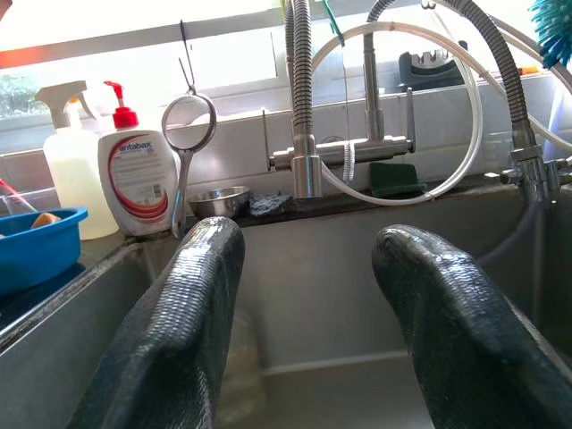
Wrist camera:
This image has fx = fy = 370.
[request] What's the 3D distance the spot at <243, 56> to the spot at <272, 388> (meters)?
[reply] About 0.483m.
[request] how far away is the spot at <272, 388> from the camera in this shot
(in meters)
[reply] About 0.479m from the camera.
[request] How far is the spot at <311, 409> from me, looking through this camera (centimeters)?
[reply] I'd estimate 43.6cm.
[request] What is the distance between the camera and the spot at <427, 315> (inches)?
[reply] Around 2.9in.
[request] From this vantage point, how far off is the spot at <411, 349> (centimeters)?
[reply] Approximately 8.4cm.
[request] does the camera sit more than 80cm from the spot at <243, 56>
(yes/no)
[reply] no
